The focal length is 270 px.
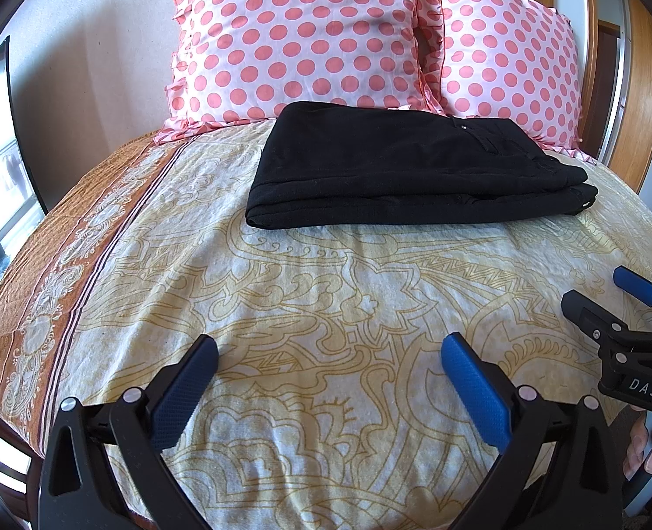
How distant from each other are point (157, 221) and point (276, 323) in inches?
5.78

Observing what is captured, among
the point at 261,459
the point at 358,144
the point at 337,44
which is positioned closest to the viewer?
the point at 261,459

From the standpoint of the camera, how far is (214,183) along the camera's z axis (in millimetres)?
229

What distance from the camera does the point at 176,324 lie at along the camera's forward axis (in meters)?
0.121

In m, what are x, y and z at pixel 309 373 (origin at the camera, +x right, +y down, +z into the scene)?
(-0.007, 0.045, 0.106)

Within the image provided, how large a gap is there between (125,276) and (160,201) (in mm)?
99

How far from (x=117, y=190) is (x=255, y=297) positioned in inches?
10.80

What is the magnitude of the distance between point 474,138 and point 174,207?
0.305 meters

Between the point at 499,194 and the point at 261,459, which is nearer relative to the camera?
the point at 261,459

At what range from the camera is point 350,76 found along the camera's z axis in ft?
1.140

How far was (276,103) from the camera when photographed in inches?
14.53

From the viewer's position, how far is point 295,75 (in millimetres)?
342

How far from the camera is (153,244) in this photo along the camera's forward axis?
0.167 metres

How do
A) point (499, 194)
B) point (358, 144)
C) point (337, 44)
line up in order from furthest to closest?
point (337, 44)
point (358, 144)
point (499, 194)

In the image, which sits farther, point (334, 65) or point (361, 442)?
point (334, 65)

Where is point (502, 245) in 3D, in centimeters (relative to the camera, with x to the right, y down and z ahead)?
(12.3, -1.4, 15.9)

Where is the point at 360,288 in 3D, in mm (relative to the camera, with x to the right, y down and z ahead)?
(17, 12, 138)

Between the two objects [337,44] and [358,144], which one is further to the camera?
[337,44]

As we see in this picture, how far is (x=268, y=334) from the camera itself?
119 mm

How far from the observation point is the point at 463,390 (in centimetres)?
8.2

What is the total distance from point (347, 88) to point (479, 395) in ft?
1.412

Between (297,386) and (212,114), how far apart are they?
1.465 feet

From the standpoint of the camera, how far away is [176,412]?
0.225ft
